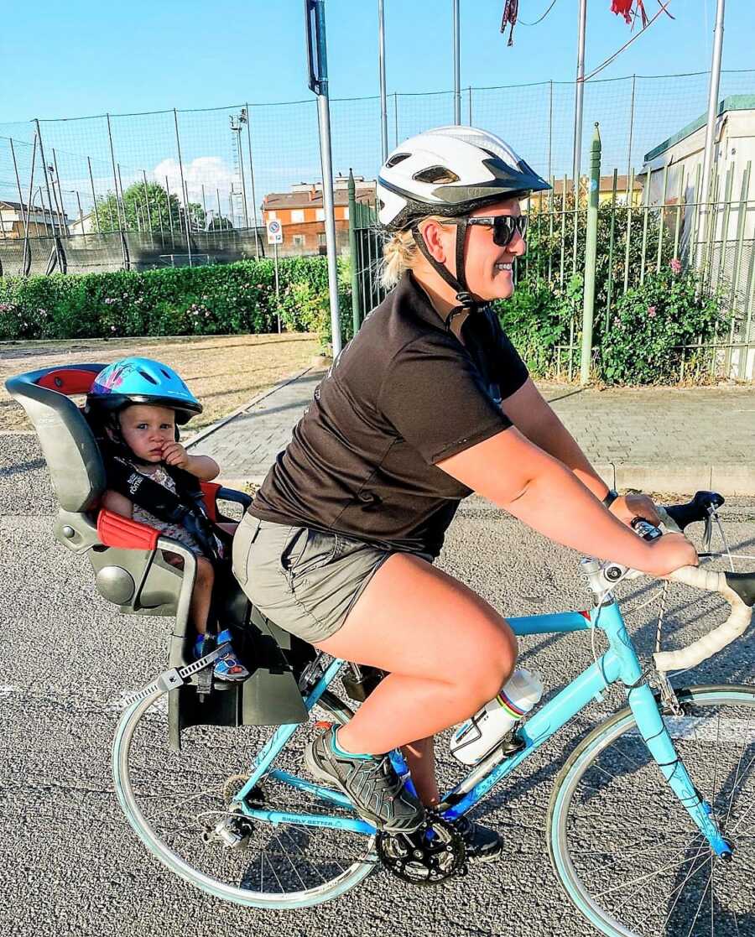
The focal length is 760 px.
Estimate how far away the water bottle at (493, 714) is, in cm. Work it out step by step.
Edge pixels: (537, 676), (456, 760)
True span ≈ 30.0 cm
Span in pixels = √((537 - 456)² + (760 - 676)²) = 117 px
Distance = focal length · true span / span in pixels = 760 · 30.0 / 117 = 194.9 cm
